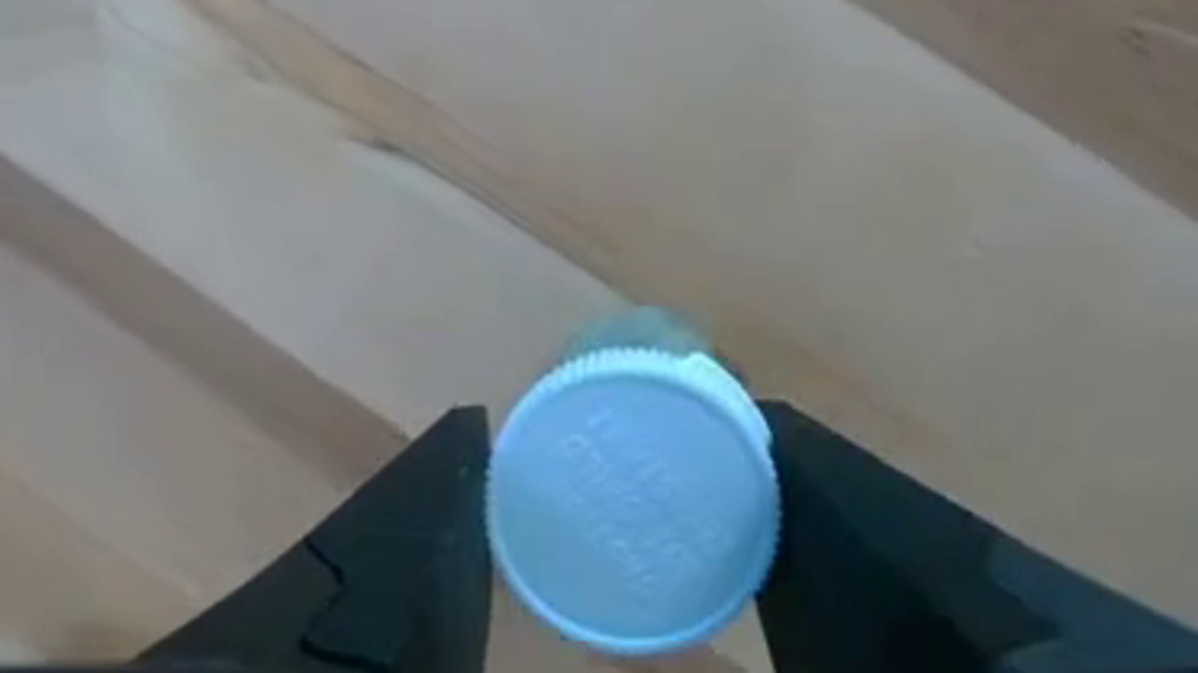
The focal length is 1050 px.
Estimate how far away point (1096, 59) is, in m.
0.144
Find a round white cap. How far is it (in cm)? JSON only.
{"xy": [632, 494], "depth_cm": 9.4}
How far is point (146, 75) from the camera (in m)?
0.161
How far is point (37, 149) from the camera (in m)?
0.165
